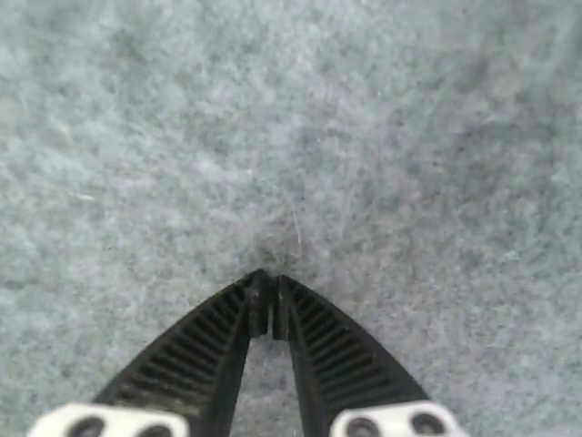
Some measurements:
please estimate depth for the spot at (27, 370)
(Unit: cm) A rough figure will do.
12

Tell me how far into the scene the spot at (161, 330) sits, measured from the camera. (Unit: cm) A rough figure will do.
12

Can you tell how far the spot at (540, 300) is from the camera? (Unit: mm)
128

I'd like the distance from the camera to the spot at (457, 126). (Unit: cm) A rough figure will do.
11

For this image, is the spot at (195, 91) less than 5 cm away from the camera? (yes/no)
no

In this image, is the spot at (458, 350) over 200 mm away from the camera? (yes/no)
no

